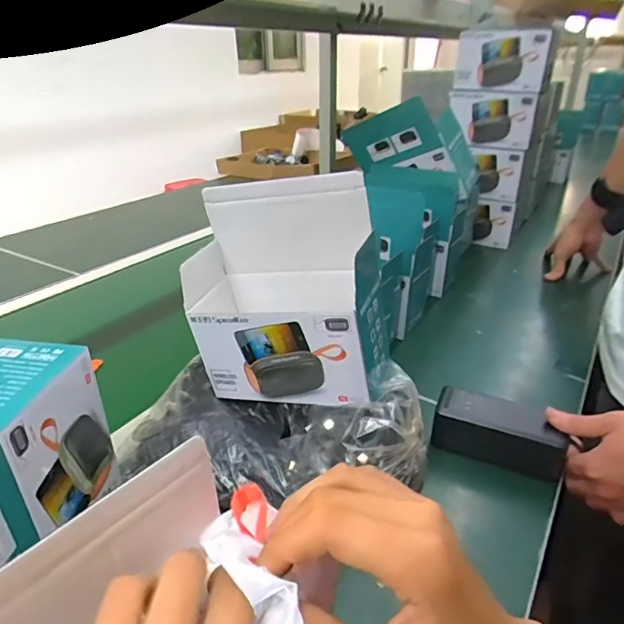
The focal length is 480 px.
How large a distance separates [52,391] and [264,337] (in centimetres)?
17.7

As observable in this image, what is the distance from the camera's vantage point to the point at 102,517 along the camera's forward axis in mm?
221

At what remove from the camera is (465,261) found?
118.0 cm

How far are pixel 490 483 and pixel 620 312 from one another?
0.810 ft

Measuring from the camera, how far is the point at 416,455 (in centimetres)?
46.4

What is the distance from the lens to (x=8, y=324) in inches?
32.35

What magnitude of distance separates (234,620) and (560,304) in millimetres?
831

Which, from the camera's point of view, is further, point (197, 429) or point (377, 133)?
point (377, 133)

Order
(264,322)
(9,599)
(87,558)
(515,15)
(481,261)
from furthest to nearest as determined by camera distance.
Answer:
(515,15)
(481,261)
(264,322)
(87,558)
(9,599)

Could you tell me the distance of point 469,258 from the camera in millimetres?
1169

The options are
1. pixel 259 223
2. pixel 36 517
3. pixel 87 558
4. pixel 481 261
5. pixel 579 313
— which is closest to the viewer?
pixel 87 558

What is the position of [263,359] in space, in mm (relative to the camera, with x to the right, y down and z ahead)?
(-47, 46, 465)

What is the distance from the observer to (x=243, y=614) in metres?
0.199

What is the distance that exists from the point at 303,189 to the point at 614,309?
0.400 m

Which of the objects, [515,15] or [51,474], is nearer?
[51,474]

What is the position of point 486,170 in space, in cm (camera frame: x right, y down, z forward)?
(39.2, -31.7, 108.3)

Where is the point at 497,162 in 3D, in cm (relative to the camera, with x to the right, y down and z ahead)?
(41.1, -33.2, 107.2)

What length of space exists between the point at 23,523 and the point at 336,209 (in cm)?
35.3

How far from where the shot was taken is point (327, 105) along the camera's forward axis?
158.7cm

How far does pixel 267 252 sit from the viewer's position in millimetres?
513

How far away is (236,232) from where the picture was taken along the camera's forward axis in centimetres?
50.7

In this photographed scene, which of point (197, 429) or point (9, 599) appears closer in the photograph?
point (9, 599)

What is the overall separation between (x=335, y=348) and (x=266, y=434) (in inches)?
4.95
